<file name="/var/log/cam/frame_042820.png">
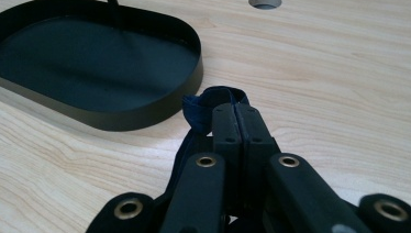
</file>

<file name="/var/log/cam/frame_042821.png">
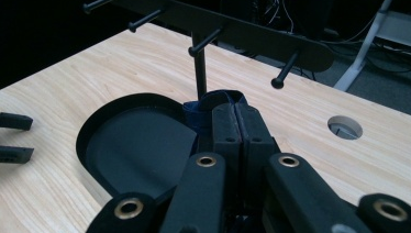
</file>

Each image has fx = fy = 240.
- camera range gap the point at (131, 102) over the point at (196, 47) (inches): 8.4
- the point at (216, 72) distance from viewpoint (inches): 18.4
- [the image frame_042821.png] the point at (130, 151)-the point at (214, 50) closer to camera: point at (130, 151)
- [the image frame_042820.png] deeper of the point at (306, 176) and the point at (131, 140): point at (131, 140)
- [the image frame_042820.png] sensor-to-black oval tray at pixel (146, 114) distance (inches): 8.3
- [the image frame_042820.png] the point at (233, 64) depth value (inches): 10.7
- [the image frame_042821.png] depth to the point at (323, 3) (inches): 51.8
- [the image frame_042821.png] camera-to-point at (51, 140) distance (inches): 14.5
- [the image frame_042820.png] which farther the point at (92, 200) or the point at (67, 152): point at (67, 152)
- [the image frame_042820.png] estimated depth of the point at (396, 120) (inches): 8.3
